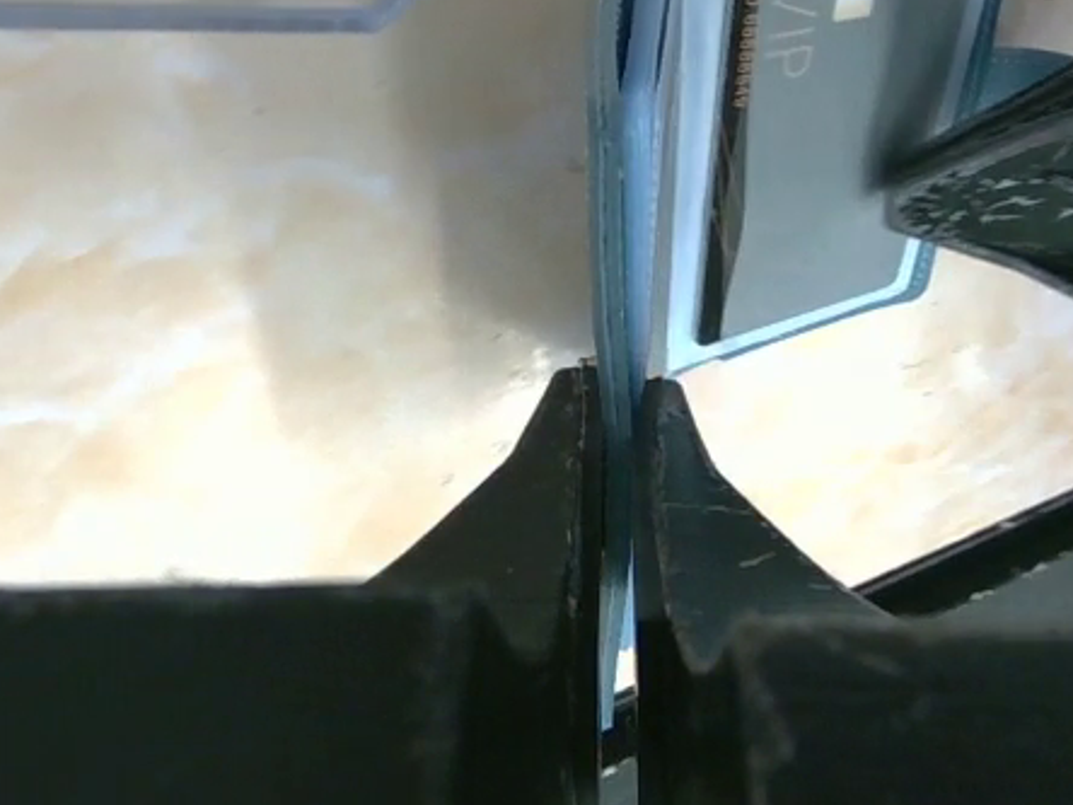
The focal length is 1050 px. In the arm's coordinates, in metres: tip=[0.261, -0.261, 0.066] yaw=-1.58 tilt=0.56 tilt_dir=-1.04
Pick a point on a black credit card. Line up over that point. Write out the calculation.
Black credit card: at (851, 10)
Spot straight below the gripper: (477, 232)
Offset right in the image ≈ 0.070 m
Offset up in the image ≈ 0.033 m
Image right, in the arm's axes = (cos(yaw), sin(yaw)) = (cos(-1.58), sin(-1.58)) = (-0.009, -1.000)
Image up, in the arm's axes = (-sin(yaw), cos(yaw)) = (1.000, -0.009)
Move = offset right · image right + offset up · image up = 0.070 · (-0.009, -1.000) + 0.033 · (1.000, -0.009) = (0.032, -0.070) m
New position = tip + move = (0.261, -0.261) + (0.032, -0.070) = (0.293, -0.331) m
Length of the move = √(0.032² + (-0.070)²) = 0.077 m
Lined up to begin with (within 0.02 m)? 0.077 ≥ 0.02, so no
